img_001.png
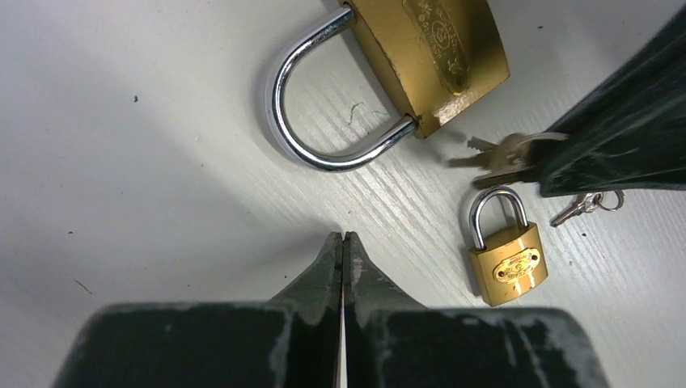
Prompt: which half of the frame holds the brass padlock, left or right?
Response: right

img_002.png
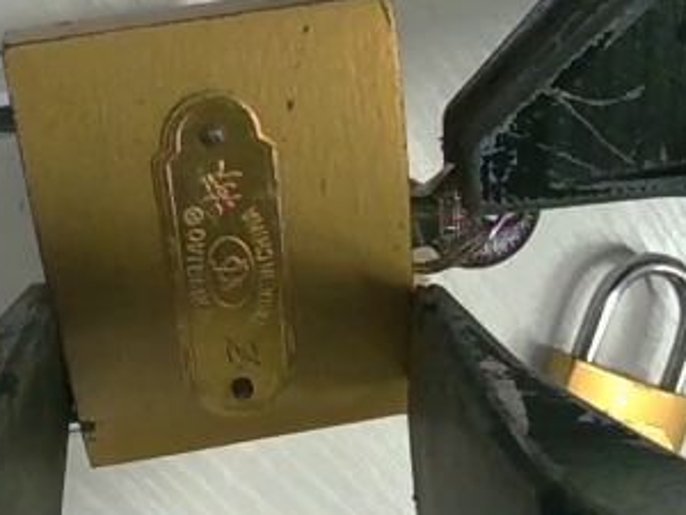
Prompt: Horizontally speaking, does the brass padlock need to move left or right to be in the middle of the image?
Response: right

